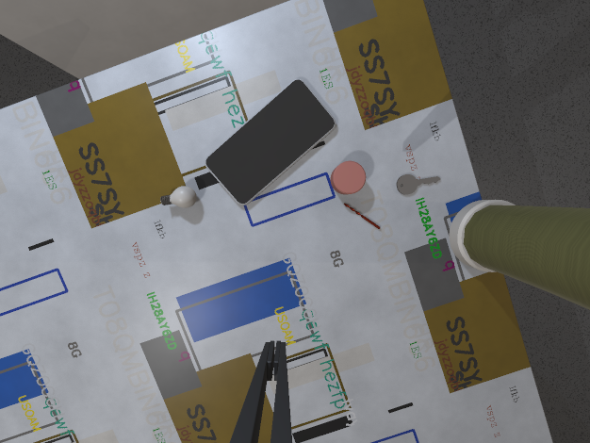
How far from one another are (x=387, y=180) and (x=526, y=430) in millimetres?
397

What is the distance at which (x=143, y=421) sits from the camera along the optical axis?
352 mm

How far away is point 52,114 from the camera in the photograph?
32.0 cm

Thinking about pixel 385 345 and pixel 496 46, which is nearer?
pixel 385 345

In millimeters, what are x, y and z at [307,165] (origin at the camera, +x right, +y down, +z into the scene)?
(17, -71, 325)

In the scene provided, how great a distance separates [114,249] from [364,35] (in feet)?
1.355

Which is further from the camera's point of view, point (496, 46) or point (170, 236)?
point (496, 46)

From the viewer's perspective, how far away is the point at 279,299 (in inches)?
13.33

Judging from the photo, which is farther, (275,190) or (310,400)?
(310,400)

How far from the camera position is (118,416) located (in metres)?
0.351

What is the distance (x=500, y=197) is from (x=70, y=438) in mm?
1471

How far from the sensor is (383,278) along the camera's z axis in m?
0.336

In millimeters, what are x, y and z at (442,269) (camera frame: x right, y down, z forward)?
(194, 62, 335)

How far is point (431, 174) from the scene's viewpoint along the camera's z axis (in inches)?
12.83

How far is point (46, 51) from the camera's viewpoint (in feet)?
2.222

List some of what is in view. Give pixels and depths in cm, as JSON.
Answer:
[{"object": "bulb", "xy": [180, 197], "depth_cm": 30.1}, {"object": "cylinder", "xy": [348, 177], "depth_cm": 30.1}, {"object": "key", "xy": [412, 183], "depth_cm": 32.4}, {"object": "phone", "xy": [270, 142], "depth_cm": 31.5}]

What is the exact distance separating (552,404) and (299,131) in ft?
5.747

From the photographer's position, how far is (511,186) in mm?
1101
